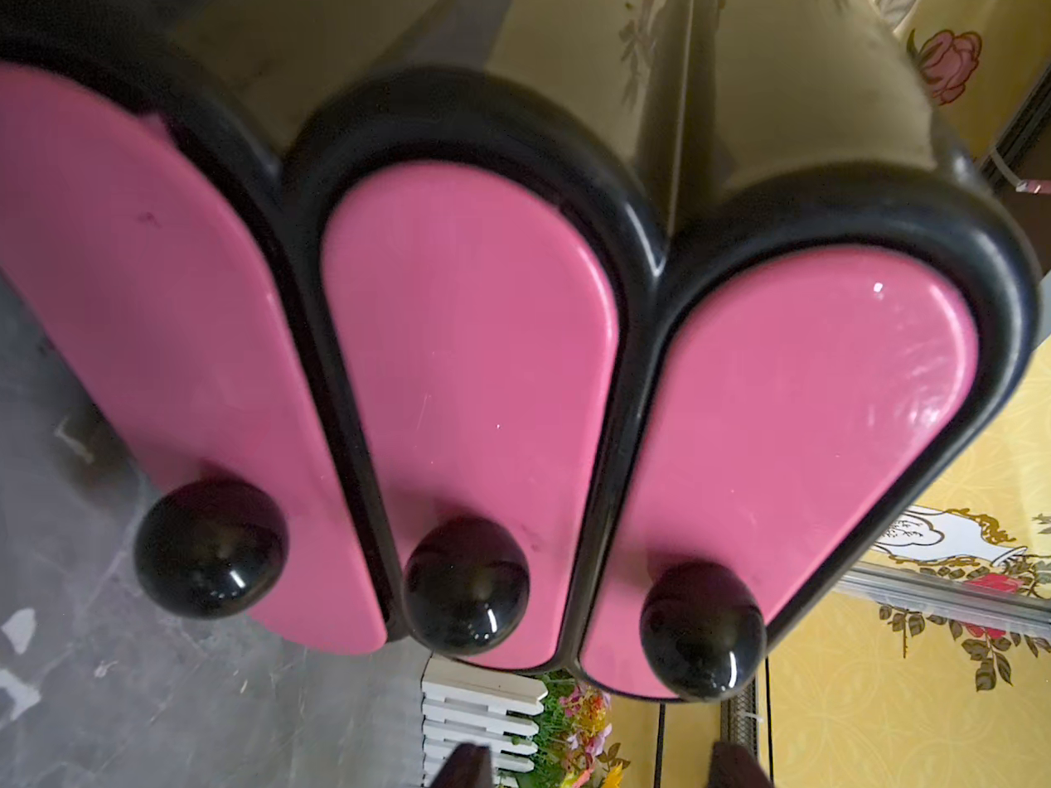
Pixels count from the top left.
* **the top knob width (metres):** 0.029
* **viewer distance to the top knob (metres):** 0.126
